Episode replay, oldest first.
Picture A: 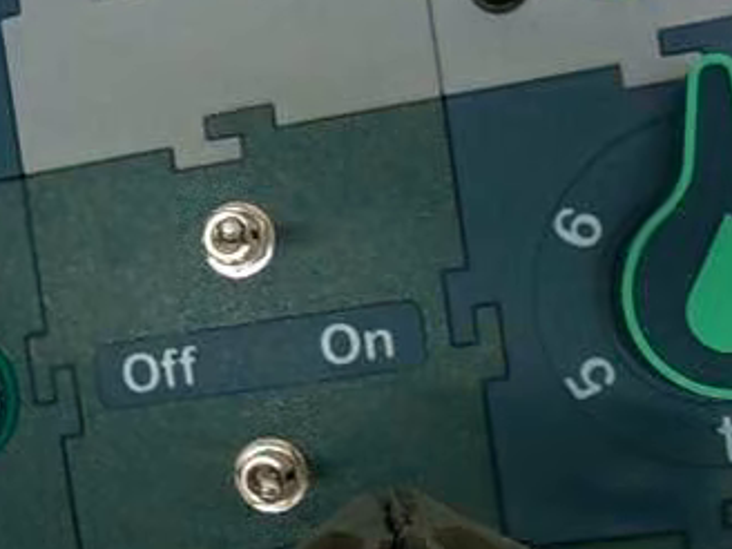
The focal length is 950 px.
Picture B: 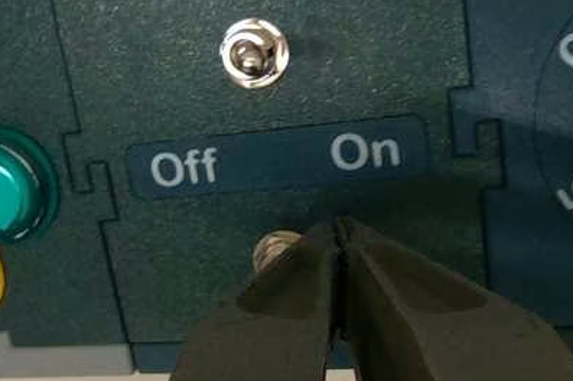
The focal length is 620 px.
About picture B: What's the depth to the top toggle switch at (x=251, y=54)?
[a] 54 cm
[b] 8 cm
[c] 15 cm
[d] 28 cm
[c] 15 cm
